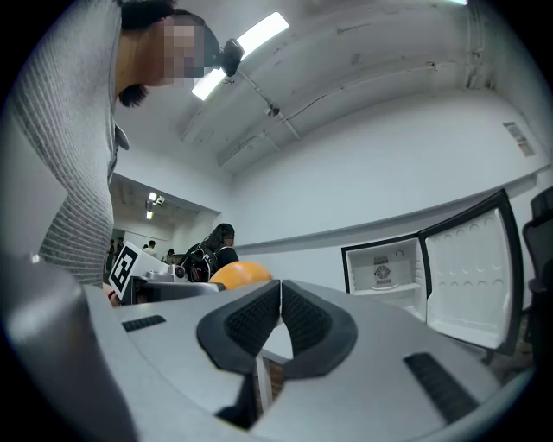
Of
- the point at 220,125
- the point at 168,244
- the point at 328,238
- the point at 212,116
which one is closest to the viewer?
the point at 328,238

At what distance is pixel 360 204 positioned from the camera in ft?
3.992

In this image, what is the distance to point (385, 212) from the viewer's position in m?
1.046

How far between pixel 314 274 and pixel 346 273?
0.906 meters

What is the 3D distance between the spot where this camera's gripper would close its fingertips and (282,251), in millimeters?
1709

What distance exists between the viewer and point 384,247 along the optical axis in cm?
56.7

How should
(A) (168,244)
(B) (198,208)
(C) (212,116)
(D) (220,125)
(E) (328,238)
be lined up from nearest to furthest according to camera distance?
(E) (328,238) → (C) (212,116) → (D) (220,125) → (B) (198,208) → (A) (168,244)

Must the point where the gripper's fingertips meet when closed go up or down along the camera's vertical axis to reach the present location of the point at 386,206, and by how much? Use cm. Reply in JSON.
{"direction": "up", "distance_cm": 15.8}

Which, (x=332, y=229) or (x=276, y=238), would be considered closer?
(x=332, y=229)

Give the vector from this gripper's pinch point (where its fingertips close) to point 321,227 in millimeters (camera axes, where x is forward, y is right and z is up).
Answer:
(1303, 483, -57)

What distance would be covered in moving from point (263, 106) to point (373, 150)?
1.690 metres

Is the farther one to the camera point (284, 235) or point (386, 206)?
point (284, 235)

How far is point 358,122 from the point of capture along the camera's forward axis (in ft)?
4.598

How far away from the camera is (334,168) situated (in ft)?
4.875

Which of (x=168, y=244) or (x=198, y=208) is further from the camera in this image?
(x=168, y=244)

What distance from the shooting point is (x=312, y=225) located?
4.860 ft

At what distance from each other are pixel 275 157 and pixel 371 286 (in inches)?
89.36

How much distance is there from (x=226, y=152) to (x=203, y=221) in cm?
201.4

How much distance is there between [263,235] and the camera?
75.04 inches

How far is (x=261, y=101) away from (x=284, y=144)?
0.817 m

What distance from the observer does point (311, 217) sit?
4.980ft

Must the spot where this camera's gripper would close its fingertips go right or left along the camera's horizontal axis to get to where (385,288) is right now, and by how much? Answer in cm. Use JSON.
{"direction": "right", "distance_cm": 62.6}

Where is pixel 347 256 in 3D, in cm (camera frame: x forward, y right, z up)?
(63.6, 36.7, -21.0)

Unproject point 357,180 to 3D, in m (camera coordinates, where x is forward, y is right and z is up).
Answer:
(1.288, 0.863, 0.406)

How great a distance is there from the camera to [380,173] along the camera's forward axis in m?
1.141

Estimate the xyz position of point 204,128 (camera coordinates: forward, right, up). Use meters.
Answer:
(1.923, -1.367, 1.640)

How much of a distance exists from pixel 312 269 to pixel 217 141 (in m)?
2.801
